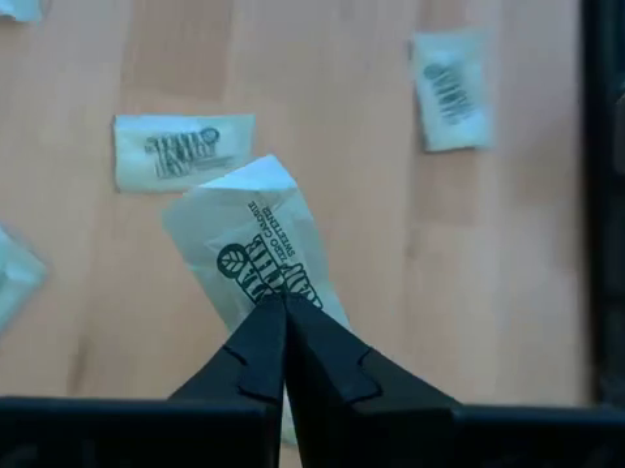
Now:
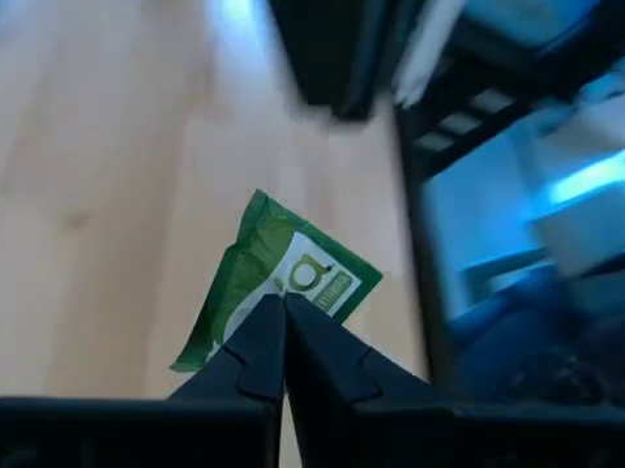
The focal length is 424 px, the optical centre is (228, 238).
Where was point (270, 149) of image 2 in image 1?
out of view
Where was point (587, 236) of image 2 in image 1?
out of view
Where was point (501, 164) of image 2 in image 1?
out of view
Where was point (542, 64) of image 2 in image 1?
out of view
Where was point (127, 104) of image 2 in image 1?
out of view
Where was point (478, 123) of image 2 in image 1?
out of view
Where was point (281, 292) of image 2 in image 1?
moved
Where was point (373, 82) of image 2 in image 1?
moved
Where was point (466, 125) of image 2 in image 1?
out of view
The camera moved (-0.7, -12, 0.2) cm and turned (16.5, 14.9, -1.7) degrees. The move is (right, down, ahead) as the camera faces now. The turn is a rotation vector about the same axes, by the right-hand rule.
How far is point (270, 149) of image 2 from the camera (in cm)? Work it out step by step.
Same point in image 1: out of view, so can't triangulate
Depth by eye ≈ 31.8 cm
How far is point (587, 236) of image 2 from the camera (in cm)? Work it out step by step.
Same point in image 1: out of view, so can't triangulate
Depth by eye ≈ 58.2 cm
